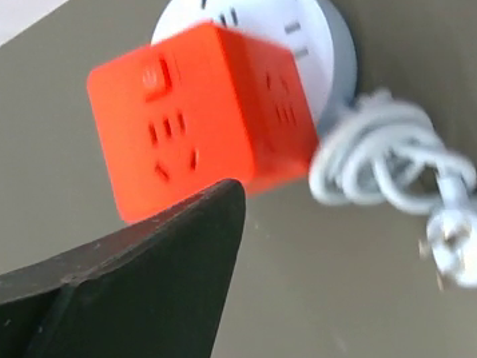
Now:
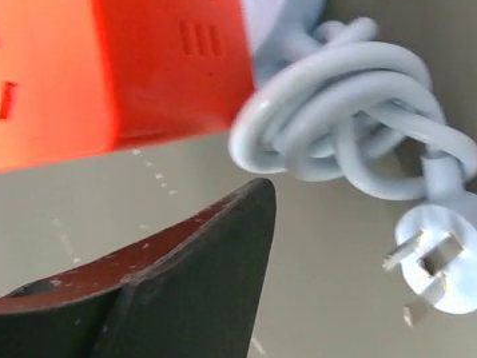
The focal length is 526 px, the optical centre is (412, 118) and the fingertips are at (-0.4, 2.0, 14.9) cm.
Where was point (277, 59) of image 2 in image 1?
[330, 125]
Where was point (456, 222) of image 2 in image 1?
[466, 220]
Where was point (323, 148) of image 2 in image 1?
[369, 179]
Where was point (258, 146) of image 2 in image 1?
[326, 181]
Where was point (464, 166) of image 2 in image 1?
[465, 180]
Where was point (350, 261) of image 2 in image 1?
[394, 265]
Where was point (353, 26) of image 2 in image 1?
[376, 95]
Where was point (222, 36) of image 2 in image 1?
[296, 113]
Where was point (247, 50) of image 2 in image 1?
[311, 119]
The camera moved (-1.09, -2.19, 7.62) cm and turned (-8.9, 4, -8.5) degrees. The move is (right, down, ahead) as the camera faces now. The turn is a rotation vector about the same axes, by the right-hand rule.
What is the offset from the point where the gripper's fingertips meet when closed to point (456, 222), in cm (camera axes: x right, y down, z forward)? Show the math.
In image 1: (466, 220)
Lens distortion: small
Corrected for the turn = (466, 220) rotated by (8.9, -4, 8.5) degrees = (419, 141)
Parallax in y = 141 - 222 = -81 px
Pixels from centre = 141 - 118 = 23 px
Depth = (focal length * move down - pixels from centre * move ahead) / parallax = (526 * (-2.19) - 23 * 7.62) / (-81) = (-1151.94 - 175.26) / (-81) = -1327.2 / (-81) = 16.4 cm
Right of the camera = (x - centre x) * depth / focal length = (456 - 412) * 16.4 / 526 = 1.4 cm
Down from the camera = (y - centre y) * depth / focal length = (222 - 118) * 16.4 / 526 = 3.2 cm
Offset = (right, down, depth) - fingertips = (1.4, 3.2, 16.4) - (-0.4, 2.0, 14.9) = (1.8, 1.2, 1.5) cm
Between the fingers? no
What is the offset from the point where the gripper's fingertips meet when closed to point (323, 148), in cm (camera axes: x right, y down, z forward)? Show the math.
In image 1: (369, 179)
Lens distortion: small
Corrected for the turn = (369, 179) rotated by (8.9, -4, 8.5) degrees = (330, 88)
Parallax in y = 88 - 148 = -60 px
Pixels from centre = 88 - 118 = -30 px
Depth = (focal length * move down - pixels from centre * move ahead) / parallax = (526 * (-2.19) - (-30) * 7.62) / (-60) = (-1151.94 - (-228.6)) / (-60) = -923.34 / (-60) = 15.4 cm
Right of the camera = (x - centre x) * depth / focal length = (323 - 412) * 15.4 / 526 = -2.6 cm
Down from the camera = (y - centre y) * depth / focal length = (148 - 118) * 15.4 / 526 = 0.9 cm
Offset = (right, down, depth) - fingertips = (-2.6, 0.9, 15.4) - (-0.4, 2.0, 14.9) = (-2.2, -1.1, 0.5) cm
Between the fingers? maybe
